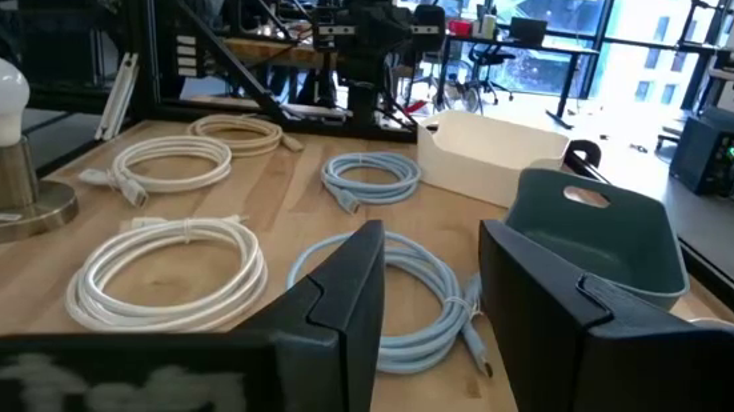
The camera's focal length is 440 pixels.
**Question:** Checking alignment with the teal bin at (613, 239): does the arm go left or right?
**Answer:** The teal bin at (613, 239) is positioned to the gripper's right.

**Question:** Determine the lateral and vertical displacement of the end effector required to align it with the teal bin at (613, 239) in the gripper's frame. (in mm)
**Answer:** In the end effector's frame, pointing the fingers straight at the teal bin at (613, 239) calls for a shift of 216 mm to the right and 175 mm down.

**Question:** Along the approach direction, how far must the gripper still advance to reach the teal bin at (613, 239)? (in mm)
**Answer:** The teal bin at (613, 239) lies ahead of the gripper tips, along the gripper axis, by 311 mm.

